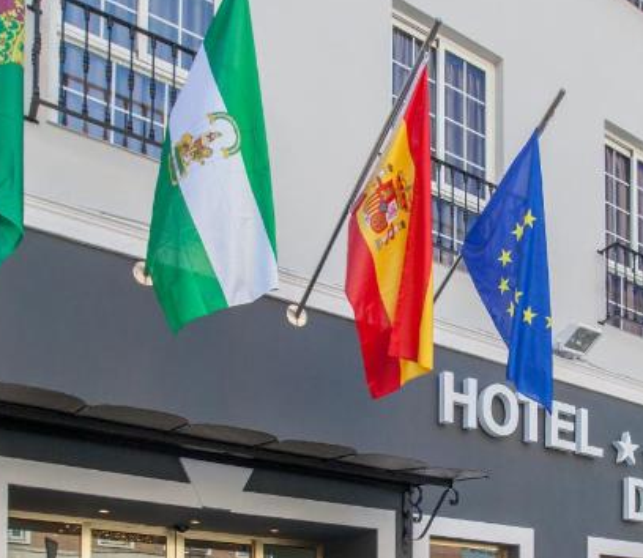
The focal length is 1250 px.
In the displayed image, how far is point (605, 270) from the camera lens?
12774 mm

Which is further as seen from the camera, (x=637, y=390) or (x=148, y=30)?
(x=637, y=390)

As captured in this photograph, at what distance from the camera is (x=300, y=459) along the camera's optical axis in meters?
9.34

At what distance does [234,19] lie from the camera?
782cm

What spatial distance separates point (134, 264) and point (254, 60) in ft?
6.00

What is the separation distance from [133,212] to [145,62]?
1175 millimetres

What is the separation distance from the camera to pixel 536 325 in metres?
9.67

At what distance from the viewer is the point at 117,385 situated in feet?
28.4

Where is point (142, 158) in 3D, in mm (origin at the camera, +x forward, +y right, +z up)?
(9067, -1246, 844)

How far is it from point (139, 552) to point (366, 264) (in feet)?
10.4

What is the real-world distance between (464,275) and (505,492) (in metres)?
2.03

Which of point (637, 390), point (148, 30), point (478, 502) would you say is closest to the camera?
point (148, 30)

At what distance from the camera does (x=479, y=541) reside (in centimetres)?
1107

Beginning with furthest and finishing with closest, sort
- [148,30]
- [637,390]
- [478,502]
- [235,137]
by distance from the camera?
[637,390], [478,502], [148,30], [235,137]

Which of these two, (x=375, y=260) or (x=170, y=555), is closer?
(x=375, y=260)

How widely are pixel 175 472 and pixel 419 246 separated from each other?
2412mm

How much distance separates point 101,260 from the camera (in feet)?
28.5

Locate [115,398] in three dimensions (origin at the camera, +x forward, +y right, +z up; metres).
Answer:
(8.64, -1.38, -0.81)

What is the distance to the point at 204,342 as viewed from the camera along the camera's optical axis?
9172 mm

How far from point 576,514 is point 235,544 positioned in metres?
3.61

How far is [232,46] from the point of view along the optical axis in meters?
7.78

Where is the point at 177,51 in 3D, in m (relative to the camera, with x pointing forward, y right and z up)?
(9.51, -1.05, 1.68)
